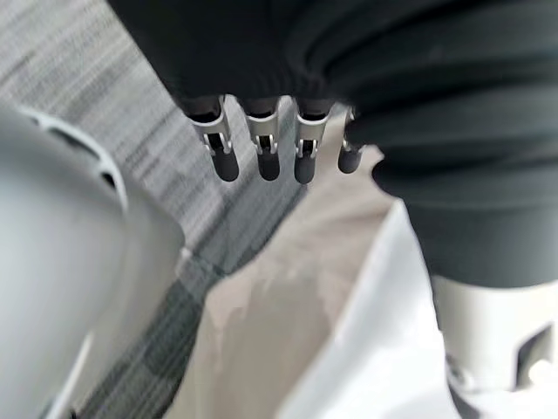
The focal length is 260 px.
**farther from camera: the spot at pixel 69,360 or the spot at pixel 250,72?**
The spot at pixel 69,360.

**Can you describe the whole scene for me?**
A black robotic hand with four visible silver and dark fingertips reaches in from the top, next to a black ribbed covering and a white mechanical part on the right. Below it is a pale beige and white surface that looks like a sheet or bag, slightly blurred. A smooth light grey object sits on the left, and streaky grey carpet covers the floor.

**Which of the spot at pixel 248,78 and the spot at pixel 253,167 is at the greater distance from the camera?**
The spot at pixel 253,167.

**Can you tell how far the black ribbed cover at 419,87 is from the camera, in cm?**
5.1 centimeters.

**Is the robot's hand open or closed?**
It looks open, with the fingers extended.

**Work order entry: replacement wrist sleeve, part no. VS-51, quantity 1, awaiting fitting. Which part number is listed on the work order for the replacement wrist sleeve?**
VS-51

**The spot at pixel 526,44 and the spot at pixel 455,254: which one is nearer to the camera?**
The spot at pixel 526,44.

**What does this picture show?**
It is a close view of a robot hand with dark-tipped metal fingers and a black folded sleeve, above pale sheet-like material and a grey carpeted floor.

